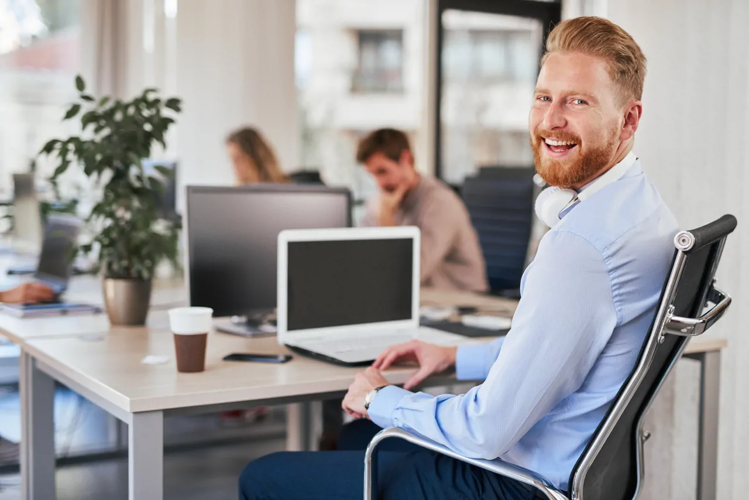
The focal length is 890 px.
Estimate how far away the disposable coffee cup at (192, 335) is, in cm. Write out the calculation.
Edge pixels: (190, 306), (190, 372)
Real size ≈ 14.1 cm
Apparent size = 372 − 306 = 66 px
Distance from the camera = focal length × real size ÷ apparent size = 890 × 14.1 ÷ 66 = 190.1 cm
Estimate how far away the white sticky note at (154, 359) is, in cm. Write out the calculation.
Edge pixels: (141, 359), (170, 359)
Real size ≈ 6.6 cm
Apparent size = 170 − 141 = 29 px
Distance from the camera = focal length × real size ÷ apparent size = 890 × 6.6 ÷ 29 = 202.6 cm
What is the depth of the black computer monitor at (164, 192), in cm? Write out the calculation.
Edge pixels: (168, 161), (168, 219)
Real size ≈ 30.4 cm
Apparent size = 219 − 161 = 58 px
Distance from the camera = focal length × real size ÷ apparent size = 890 × 30.4 ÷ 58 = 466.5 cm
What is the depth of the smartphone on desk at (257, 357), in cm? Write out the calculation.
Edge pixels: (223, 357), (291, 359)
Real size ≈ 15.8 cm
Apparent size = √((291 − 223)² + (359 − 357)²) = 68 px
Distance from the camera = focal length × real size ÷ apparent size = 890 × 15.8 ÷ 68 = 206.8 cm
